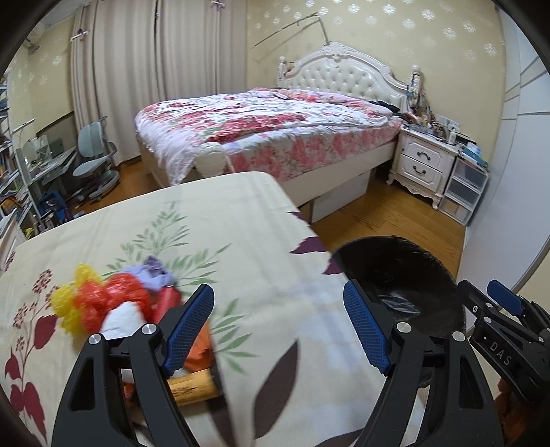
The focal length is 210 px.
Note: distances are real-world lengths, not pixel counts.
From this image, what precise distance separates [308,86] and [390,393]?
2850 mm

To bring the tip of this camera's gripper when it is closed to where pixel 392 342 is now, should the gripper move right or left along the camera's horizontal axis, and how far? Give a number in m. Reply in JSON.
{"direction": "right", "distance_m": 0.044}

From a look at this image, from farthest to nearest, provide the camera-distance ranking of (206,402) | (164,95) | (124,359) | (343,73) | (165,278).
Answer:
(164,95)
(343,73)
(165,278)
(206,402)
(124,359)

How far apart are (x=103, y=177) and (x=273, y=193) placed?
2474mm

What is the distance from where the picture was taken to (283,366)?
0.146 metres

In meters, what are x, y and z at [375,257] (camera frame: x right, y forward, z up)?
(0.192, 0.378, -0.050)

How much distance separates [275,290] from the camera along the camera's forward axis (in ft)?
0.670

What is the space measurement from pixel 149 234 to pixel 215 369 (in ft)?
0.683

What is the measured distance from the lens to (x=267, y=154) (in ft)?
2.309

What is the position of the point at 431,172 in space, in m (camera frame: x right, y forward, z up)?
(1.274, 1.338, 0.482)

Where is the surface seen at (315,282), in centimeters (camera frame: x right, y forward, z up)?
(4.0, 21.4, -5.3)

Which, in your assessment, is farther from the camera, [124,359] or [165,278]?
[165,278]

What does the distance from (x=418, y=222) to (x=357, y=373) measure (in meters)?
1.552

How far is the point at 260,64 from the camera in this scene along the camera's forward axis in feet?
8.397

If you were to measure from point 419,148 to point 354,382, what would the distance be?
5.957ft

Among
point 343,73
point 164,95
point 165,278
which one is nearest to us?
point 165,278

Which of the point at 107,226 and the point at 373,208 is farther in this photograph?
the point at 373,208

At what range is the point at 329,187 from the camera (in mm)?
1107

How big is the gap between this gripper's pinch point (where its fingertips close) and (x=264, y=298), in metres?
0.073

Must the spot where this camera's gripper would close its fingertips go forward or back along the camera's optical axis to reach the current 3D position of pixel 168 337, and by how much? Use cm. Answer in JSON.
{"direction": "back", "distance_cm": 6.3}

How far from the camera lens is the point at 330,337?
16.7 centimetres

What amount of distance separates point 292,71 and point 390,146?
180.0cm

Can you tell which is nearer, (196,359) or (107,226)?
(196,359)

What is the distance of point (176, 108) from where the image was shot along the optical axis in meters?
1.494

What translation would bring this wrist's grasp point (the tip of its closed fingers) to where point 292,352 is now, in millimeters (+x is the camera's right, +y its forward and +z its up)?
(14, 26, -67)

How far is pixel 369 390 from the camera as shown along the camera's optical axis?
127 mm

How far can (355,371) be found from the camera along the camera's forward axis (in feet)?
0.465
